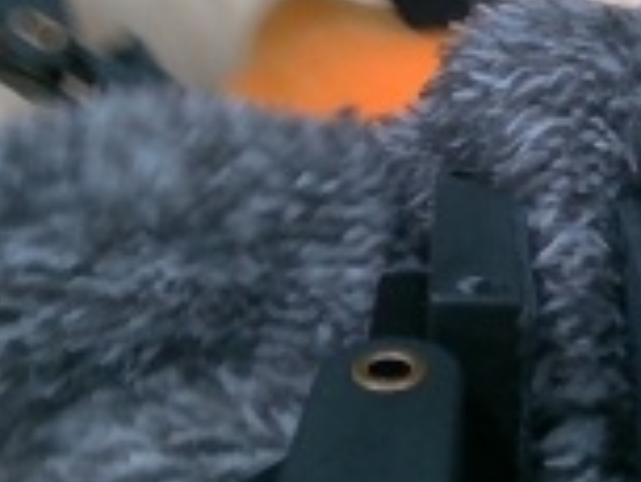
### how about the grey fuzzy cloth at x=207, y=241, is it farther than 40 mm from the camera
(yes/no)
Yes

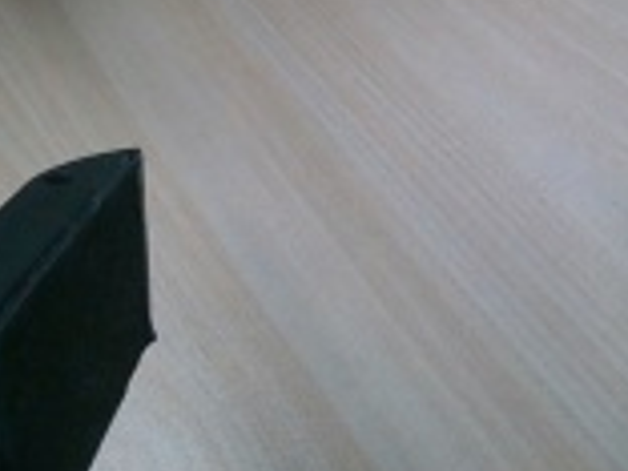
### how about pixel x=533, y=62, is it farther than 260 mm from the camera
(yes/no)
No

